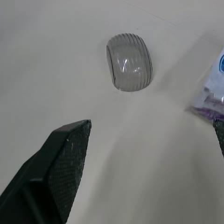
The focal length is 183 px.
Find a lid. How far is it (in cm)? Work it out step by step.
Position in the image: (129, 62)
Edges: (123, 33), (136, 90)
Apparent span = sqrt((136 - 123)**2 + (90 - 33)**2) = 58 px
Actual span ~ 6.5 cm
Depth = focal length * actual span / apparent span = 183 * 6.5 / 58 = 20.5 cm
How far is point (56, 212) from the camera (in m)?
0.062
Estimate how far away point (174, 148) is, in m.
0.173
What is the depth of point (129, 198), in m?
0.152
